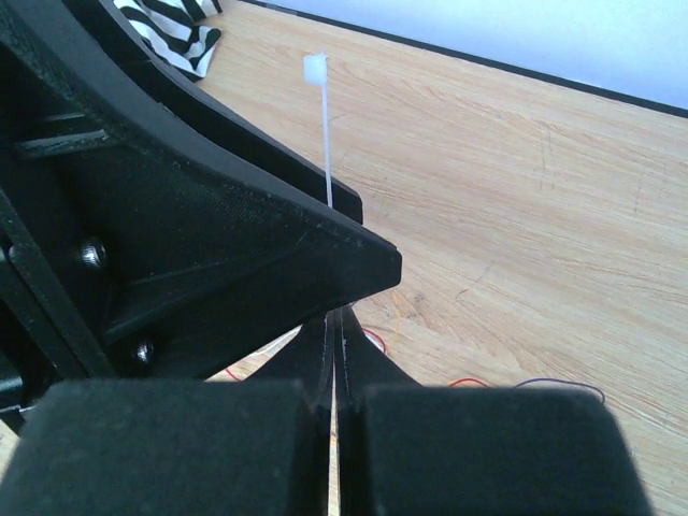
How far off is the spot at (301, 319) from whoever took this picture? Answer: Roughly 11.9 cm.
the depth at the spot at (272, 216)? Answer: It's roughly 9.8 cm from the lens.
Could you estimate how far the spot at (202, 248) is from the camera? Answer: Roughly 9.8 cm from the viewpoint.
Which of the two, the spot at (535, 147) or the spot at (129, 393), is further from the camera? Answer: The spot at (535, 147) is the farther one.
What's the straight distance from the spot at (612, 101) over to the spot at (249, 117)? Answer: Looks like 45.9 cm.
